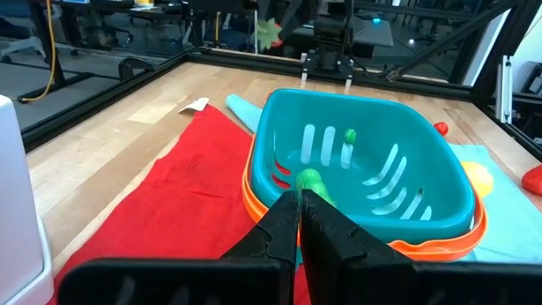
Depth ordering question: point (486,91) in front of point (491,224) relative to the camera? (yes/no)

no

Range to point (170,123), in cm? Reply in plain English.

The camera is 43.3 cm from point (170,123).

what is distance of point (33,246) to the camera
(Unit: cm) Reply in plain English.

It's 18.6 cm away.

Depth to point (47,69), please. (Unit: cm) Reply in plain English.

Around 281.1 cm.

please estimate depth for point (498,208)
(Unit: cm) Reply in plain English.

33.2 cm, roughly.

